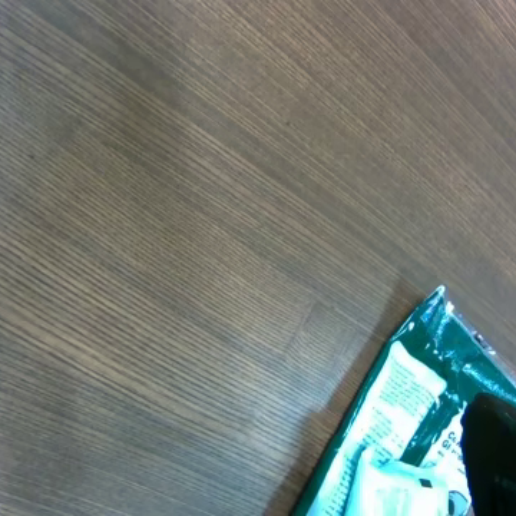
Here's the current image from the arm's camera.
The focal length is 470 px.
the packet at 437,366 along-axis distance ahead of gripper: 17.7 centimeters.
TCP lateral offset to the packet at 437,366: 14.5 centimeters right.
